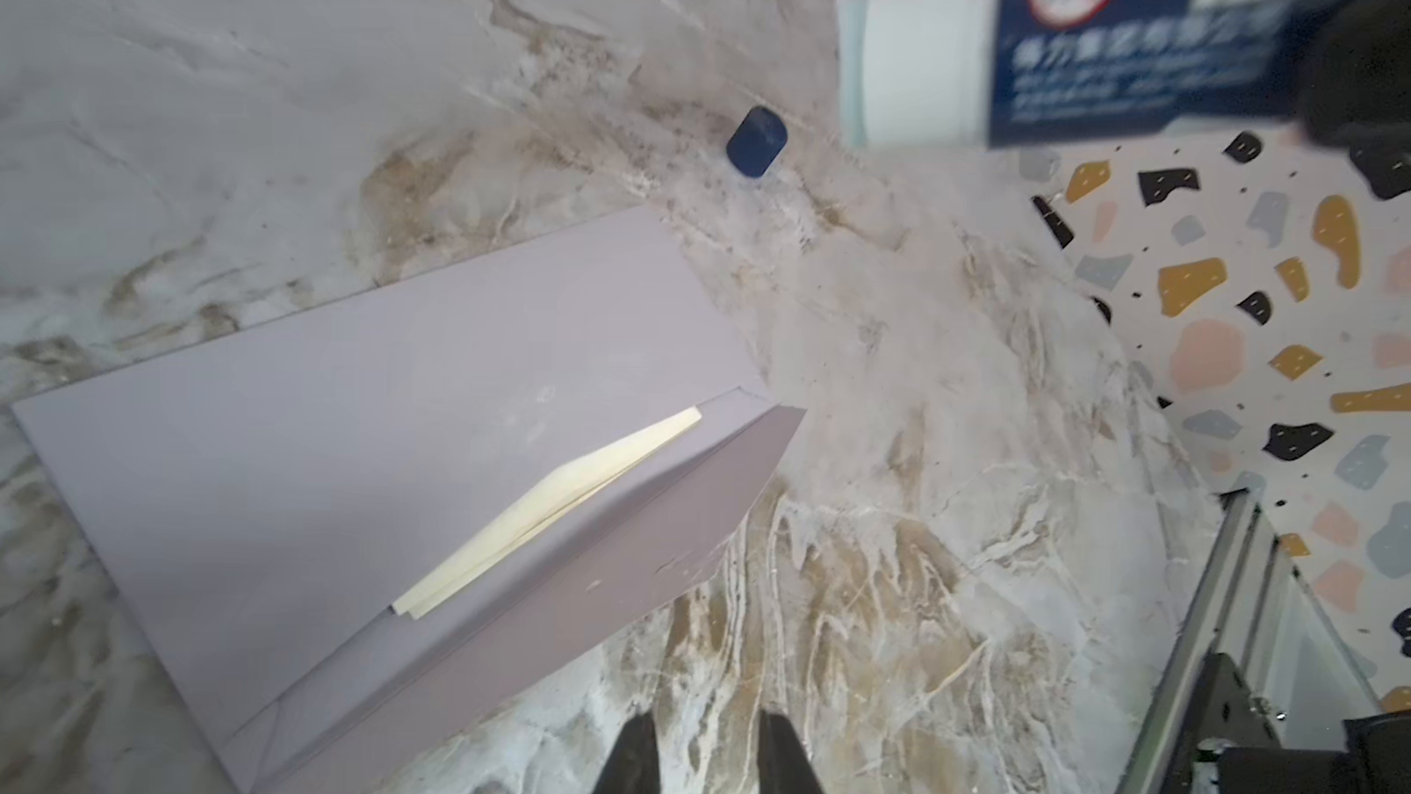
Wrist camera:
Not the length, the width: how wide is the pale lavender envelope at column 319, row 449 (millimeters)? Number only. 134
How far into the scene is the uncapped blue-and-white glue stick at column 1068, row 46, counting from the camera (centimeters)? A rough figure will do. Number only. 8
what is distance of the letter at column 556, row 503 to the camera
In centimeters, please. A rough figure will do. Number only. 21
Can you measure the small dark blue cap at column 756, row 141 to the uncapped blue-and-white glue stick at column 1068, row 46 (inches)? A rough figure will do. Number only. 10
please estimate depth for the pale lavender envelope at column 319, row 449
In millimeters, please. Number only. 179
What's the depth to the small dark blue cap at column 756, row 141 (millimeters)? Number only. 314
